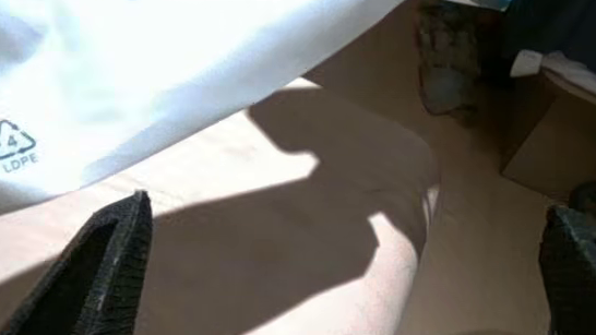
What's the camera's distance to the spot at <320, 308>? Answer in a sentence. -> The spot at <320, 308> is at a depth of 345 mm.
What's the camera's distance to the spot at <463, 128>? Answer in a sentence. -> The spot at <463, 128> is at a depth of 1742 mm.
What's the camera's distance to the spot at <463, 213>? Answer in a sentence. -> The spot at <463, 213> is at a depth of 1540 mm.
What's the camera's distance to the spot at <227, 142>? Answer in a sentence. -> The spot at <227, 142> is at a depth of 405 mm.
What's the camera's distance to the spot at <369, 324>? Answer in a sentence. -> The spot at <369, 324> is at a depth of 351 mm.
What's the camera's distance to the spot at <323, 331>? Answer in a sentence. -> The spot at <323, 331> is at a depth of 336 mm.
